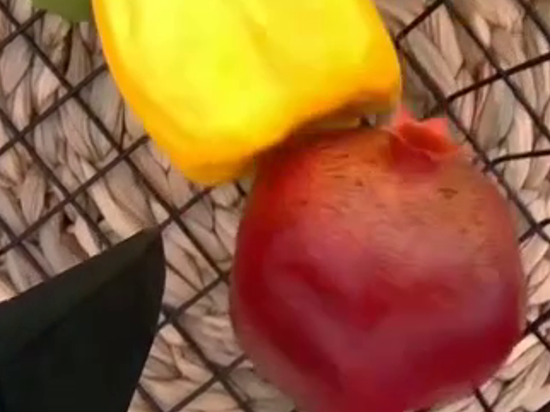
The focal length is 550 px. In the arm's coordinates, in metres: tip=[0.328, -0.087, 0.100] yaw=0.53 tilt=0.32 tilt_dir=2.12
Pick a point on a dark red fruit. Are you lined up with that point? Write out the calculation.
Dark red fruit: at (371, 270)
Where the gripper would land: (369, 248)
Gap right in the picture ≈ 0.000 m
Gap up in the picture ≈ -0.004 m
Picture right, in the arm's axes = (cos(yaw), sin(yaw)) = (cos(0.53), sin(0.53)) = (0.863, 0.506)
Picture up, in the arm's axes = (-sin(yaw), cos(yaw)) = (-0.506, 0.863)
Move = gap right * picture right + gap up * picture up = 0.000 * (0.863, 0.506) + (-0.004) * (-0.506, 0.863) = (0.002, -0.003) m
Goal = tip + move = (0.328, -0.087) + (0.002, -0.003) = (0.330, -0.090) m
Distance to move = sqrt(0.002^2 + (-0.003)^2) = 0.004 m
Lined up (within 0.02 m)? 0.004 < 0.02, so yes
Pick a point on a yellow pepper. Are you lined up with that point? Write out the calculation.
Yellow pepper: at (236, 7)
Where the gripper would land: (369, 248)
Gap right in the picture ≈ -0.028 m
Gap up in the picture ≈ 0.050 m
Picture right, in the arm's axes = (cos(yaw), sin(yaw)) = (cos(0.53), sin(0.53)) = (0.863, 0.506)
Picture up, in the arm's axes = (-sin(yaw), cos(yaw)) = (-0.506, 0.863)
Move = gap right * picture right + gap up * picture up = -0.028 * (0.863, 0.506) + 0.050 * (-0.506, 0.863) = (-0.049, 0.029) m
Goal = tip + move = (0.328, -0.087) + (-0.049, 0.029) = (0.279, -0.058) m
Distance to move = sqrt((-0.049)^2 + 0.029^2) = 0.057 m
Lined up (within 0.02 m)? 0.057 >= 0.02, so no
